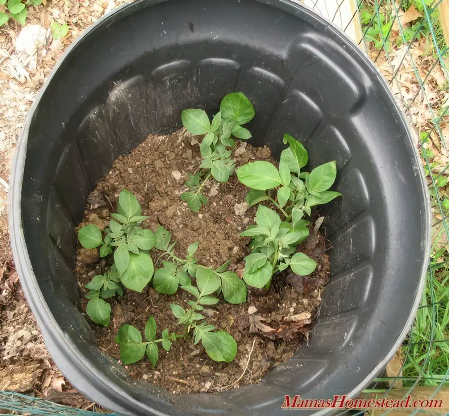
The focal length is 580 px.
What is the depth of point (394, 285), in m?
0.804
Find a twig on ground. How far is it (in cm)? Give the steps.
Pixel: (244, 369)
Opposite edges: (223, 389), (258, 338)
Apparent size = sqrt((258 - 223)**2 + (389 - 338)**2) = 62 px
Physical size ~ 9.5 cm
Depth = focal length * physical size / apparent size = 580 * 9.5 / 62 = 88.9 cm
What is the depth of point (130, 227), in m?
0.886
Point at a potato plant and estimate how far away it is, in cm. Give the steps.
Pixel: (185, 319)
Opposite edges: (120, 349), (217, 301)
Apparent size = sqrt((217 - 120)**2 + (349 - 301)**2) = 108 px
Physical size ~ 16.0 cm
Depth = focal length * physical size / apparent size = 580 * 16.0 / 108 = 85.9 cm
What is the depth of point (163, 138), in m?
1.018
